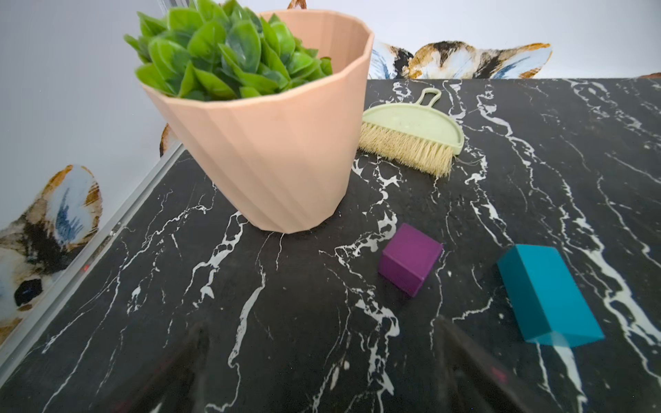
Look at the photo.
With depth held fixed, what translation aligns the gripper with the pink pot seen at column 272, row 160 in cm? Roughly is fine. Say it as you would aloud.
Left: three centimetres, up: five centimetres.
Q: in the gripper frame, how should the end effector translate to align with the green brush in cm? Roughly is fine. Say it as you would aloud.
Right: ten centimetres, up: three centimetres.
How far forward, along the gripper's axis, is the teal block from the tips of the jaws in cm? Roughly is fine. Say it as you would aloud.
Three centimetres.
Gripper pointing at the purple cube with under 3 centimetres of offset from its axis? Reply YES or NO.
NO.
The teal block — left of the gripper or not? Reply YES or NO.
NO.
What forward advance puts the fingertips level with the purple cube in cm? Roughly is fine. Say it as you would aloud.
Five centimetres.
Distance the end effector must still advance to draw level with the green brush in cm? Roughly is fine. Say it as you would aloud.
Nineteen centimetres.
